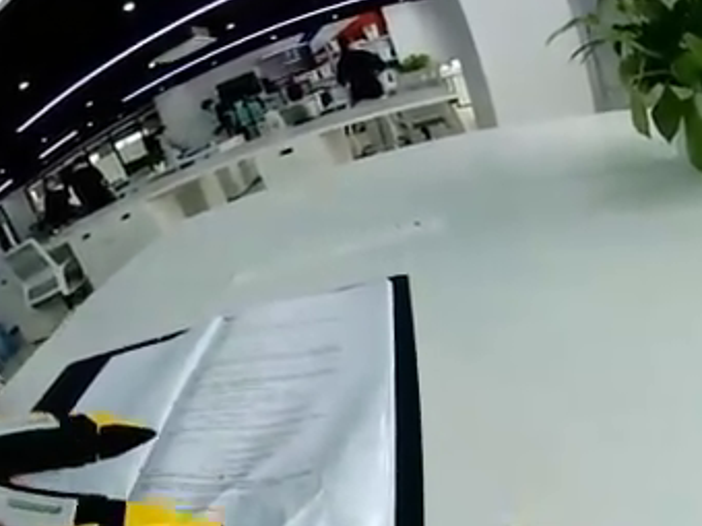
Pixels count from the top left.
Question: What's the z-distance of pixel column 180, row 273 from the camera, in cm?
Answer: around 71.9 cm

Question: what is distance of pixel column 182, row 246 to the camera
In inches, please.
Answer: around 35.9 in

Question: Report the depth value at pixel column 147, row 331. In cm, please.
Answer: around 53.2 cm

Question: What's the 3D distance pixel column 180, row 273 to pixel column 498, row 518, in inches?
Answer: around 26.2 in

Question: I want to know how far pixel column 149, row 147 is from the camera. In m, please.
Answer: around 5.298 m

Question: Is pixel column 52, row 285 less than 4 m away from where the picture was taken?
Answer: yes

